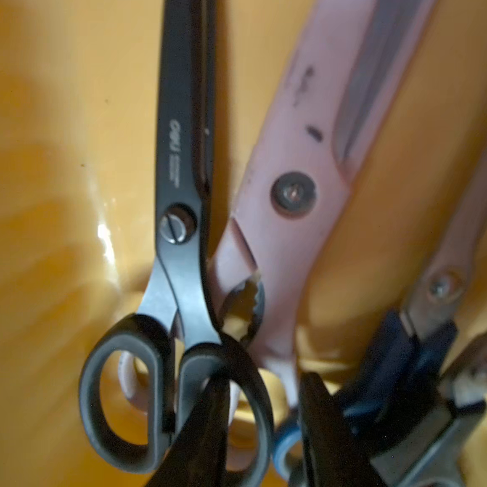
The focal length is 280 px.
how far is the dark-blue-handled scissors near (x=177, y=293) away from the gripper tips
(in m) 0.044
Should the end effector go left or right so it's aligned with the shallow yellow plastic box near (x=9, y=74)? left
How far does the arm still need to advance before the fingertips are even with the shallow yellow plastic box (m)? 0.011
